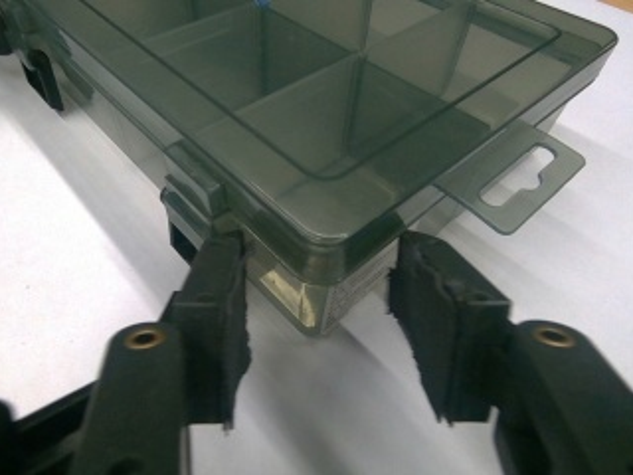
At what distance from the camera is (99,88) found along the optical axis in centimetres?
11.8

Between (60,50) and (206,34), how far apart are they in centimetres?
4.8

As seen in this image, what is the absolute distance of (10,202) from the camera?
140 millimetres

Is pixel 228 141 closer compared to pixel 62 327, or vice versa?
pixel 228 141

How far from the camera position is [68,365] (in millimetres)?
107

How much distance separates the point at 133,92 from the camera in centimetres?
9.4

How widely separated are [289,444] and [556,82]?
10.7 centimetres

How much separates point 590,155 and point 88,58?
0.602ft

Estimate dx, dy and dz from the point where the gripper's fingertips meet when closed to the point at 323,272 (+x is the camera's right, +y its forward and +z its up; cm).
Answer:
(0.1, -3.7, 0.0)

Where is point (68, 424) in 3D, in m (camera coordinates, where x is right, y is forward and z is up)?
(-0.035, 0.058, -0.026)

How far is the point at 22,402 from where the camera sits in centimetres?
9.9

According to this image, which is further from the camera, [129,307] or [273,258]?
[129,307]

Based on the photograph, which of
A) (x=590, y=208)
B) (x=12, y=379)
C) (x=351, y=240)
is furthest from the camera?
(x=590, y=208)

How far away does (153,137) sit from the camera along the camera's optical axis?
3.90 inches

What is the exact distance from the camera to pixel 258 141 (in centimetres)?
8.4

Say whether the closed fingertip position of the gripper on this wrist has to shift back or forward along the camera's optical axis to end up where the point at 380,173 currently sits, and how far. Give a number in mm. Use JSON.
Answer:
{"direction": "back", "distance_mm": 32}

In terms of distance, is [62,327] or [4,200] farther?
[4,200]

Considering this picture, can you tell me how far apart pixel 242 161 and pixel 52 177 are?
4.22 inches

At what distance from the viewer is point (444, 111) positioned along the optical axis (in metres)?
0.10

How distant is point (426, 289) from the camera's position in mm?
80

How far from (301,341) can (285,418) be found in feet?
0.07

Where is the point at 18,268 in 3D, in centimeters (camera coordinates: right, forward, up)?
(-9.1, 12.4, -0.9)

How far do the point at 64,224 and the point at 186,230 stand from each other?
67mm

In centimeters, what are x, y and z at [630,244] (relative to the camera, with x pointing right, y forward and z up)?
(10.4, 15.1, -0.2)

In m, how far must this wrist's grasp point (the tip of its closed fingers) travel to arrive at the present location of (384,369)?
0.03

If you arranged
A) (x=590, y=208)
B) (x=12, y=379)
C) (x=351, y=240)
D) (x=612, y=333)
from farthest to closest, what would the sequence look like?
(x=590, y=208), (x=612, y=333), (x=12, y=379), (x=351, y=240)

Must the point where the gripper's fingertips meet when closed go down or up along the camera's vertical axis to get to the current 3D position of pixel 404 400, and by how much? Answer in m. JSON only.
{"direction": "down", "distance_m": 0.035}
